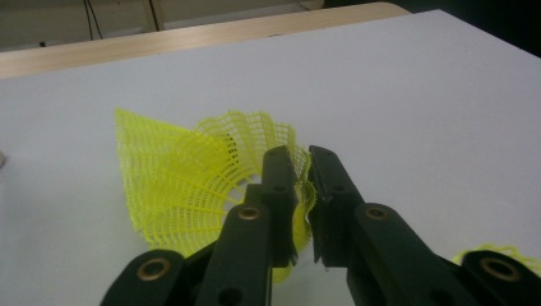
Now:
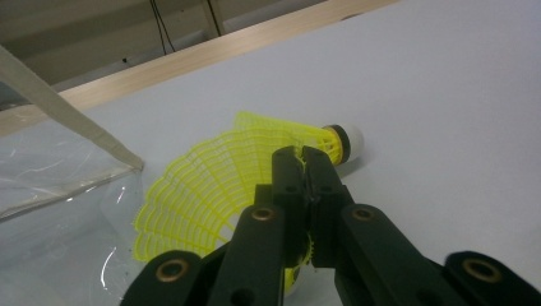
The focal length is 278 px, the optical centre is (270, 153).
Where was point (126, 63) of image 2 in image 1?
[44, 48]
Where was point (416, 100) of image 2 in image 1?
[314, 120]
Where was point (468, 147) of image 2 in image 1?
[351, 167]
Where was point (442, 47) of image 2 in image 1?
[345, 76]
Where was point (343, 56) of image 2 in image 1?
[257, 71]
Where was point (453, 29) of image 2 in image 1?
[357, 62]
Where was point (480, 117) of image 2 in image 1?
[365, 142]
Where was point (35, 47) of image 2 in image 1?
out of view
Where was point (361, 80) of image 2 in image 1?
[269, 96]
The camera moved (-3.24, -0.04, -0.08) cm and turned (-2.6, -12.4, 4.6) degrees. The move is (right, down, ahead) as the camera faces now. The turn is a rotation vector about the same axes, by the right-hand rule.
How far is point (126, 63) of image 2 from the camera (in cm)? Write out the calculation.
Match in image 1: (44, 48)
Lens distortion: small
Without the rotation = (44, 48) rotated by (2.6, 12.4, -4.6) degrees = (121, 63)
Shift in x = 121 - 126 = -5 px, too small to triangulate
Depth by eye ≈ 143.4 cm
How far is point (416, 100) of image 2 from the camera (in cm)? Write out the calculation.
Match in image 1: (314, 120)
Lens distortion: small
Without the rotation = (314, 120) rotated by (2.6, 12.4, -4.6) degrees = (376, 99)
Shift in x = 376 - 416 = -40 px
Pixels from centre = 376 - 270 = 106 px
Depth = (focal length · move right - pixels from centre · move ahead) / shift = (278 · (-3.24) - 106 · (-0.08)) / (-40) = (-900.72 - (-8.48)) / (-40) = -892.24 / (-40) = 22.3 cm
